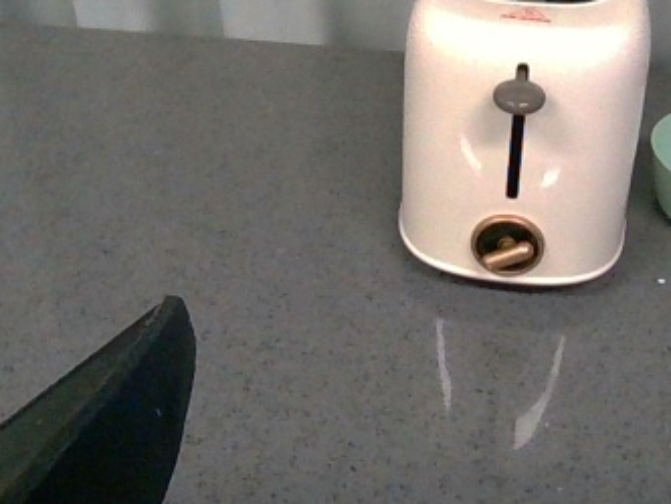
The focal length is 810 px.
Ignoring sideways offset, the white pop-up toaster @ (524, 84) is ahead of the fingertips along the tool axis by 25.7 centimeters.
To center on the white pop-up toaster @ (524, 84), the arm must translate right.
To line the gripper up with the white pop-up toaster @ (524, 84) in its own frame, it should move 3.2 centimeters right and 8.3 centimeters down.
